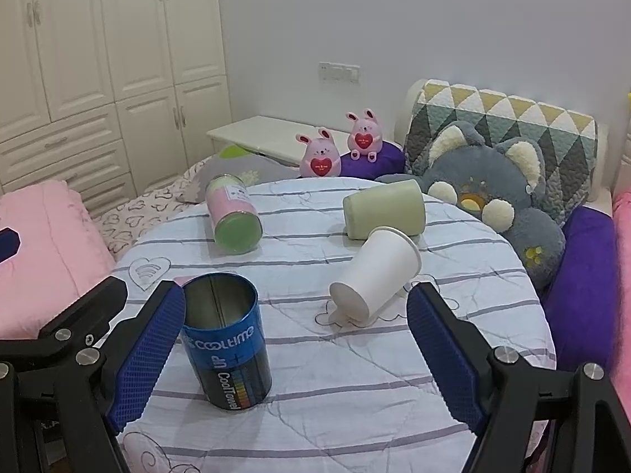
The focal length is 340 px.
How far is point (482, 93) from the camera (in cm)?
102.1
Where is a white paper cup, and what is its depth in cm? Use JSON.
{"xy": [388, 259], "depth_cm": 33.9}
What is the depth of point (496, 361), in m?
0.071
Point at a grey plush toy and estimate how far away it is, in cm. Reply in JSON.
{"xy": [496, 184], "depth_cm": 83.0}
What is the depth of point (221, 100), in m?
2.207
